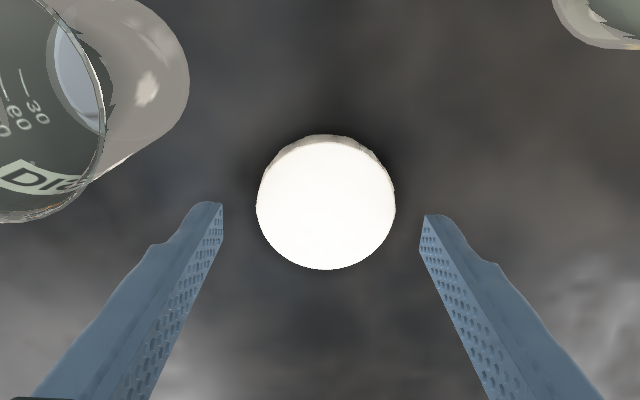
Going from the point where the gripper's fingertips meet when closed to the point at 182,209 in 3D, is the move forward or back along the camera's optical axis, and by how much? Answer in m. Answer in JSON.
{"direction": "forward", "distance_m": 0.022}

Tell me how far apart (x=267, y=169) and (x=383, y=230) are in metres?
0.057

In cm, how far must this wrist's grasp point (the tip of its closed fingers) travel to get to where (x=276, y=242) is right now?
2.5

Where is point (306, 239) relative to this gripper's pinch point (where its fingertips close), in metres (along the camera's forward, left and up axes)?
(0.012, 0.007, -0.006)

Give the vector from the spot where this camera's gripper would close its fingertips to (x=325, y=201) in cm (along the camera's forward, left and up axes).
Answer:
(0.5, -0.1, 1.0)

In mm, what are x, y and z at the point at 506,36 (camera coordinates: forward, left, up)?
(162, -74, 65)

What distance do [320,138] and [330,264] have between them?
2.23 inches

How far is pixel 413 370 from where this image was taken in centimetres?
22.5

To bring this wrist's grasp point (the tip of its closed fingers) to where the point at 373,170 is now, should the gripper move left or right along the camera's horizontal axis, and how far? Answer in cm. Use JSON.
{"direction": "right", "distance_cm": 2.1}

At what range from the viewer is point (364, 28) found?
0.527ft

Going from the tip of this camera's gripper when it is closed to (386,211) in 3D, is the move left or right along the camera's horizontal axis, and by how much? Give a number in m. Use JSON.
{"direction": "right", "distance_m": 0.027}

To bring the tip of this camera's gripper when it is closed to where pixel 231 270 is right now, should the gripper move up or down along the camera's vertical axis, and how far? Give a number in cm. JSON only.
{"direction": "down", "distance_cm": 2.4}

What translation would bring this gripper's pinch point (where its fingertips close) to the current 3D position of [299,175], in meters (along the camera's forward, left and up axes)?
(0.001, 0.010, 0.021)

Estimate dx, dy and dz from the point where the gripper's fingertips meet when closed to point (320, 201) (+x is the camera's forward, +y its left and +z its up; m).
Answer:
(0.005, 0.001, 0.010)

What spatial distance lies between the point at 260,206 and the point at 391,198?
0.182ft

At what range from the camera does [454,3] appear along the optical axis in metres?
0.157

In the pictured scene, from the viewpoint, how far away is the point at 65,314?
0.694ft

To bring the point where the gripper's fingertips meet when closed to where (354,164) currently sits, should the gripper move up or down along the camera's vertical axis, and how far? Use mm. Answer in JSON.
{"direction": "up", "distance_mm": 25}

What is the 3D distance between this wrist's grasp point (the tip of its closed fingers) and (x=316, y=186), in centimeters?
1.7

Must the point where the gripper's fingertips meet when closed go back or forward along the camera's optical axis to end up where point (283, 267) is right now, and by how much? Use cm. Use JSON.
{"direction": "forward", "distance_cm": 3.3}
